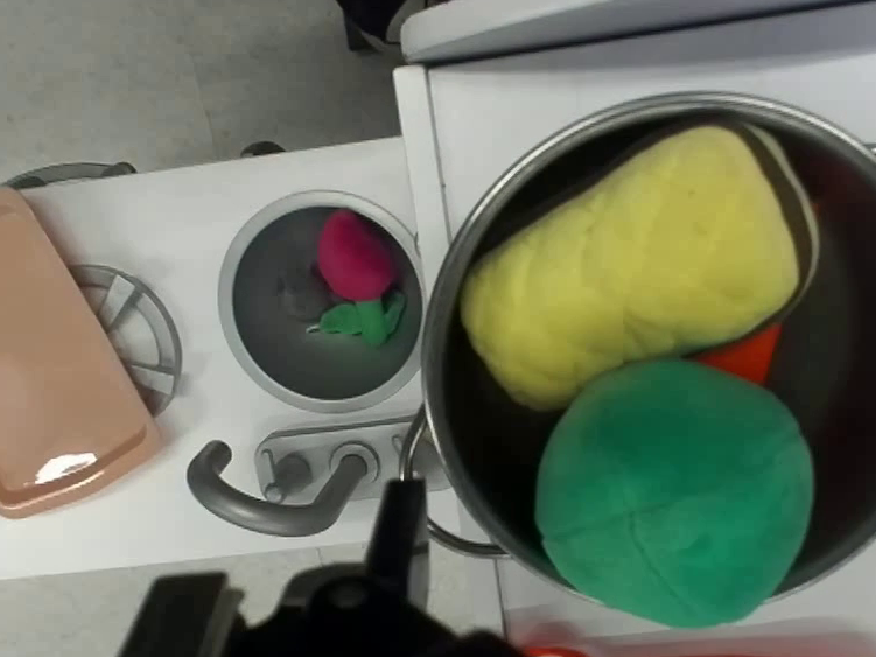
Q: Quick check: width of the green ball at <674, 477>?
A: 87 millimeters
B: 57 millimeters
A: B: 57 millimeters
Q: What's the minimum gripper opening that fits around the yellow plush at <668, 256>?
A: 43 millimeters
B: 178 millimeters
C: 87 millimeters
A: A: 43 millimeters
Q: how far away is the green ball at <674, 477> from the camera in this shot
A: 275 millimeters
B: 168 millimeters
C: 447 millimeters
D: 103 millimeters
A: B: 168 millimeters
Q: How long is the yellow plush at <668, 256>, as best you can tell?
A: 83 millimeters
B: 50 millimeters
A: A: 83 millimeters
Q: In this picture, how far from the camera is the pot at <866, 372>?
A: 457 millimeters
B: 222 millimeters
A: B: 222 millimeters
